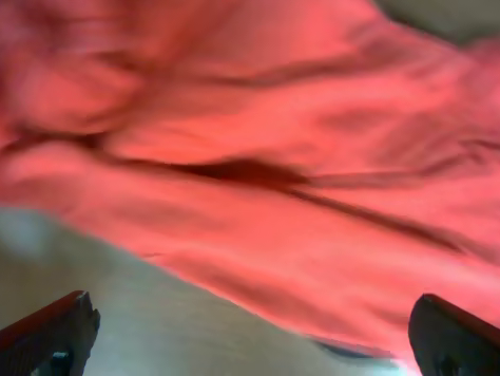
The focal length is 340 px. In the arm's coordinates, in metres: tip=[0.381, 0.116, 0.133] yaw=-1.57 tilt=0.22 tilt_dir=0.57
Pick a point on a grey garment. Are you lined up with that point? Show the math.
Grey garment: at (3, 260)
Where the gripper would land: (278, 187)
Error right in the image ≈ -0.227 m
Error up in the image ≈ -0.073 m
Image right, in the arm's axes = (cos(yaw), sin(yaw)) = (cos(-1.57), sin(-1.57)) = (0.001, -1.000)
Image up, in the arm's axes = (-sin(yaw), cos(yaw)) = (1.000, 0.001)
Move = error right × image right + error up × image up = -0.227 × (0.001, -1.000) + (-0.073) × (1.000, 0.001) = (-0.073, 0.227) m
Goal = tip + move = (0.381, 0.116) + (-0.073, 0.227) = (0.308, 0.343) m
Length of the move = √((-0.073)² + 0.227²) = 0.238 m
Lined up (within 0.02 m)? 0.238 ≥ 0.02, so no
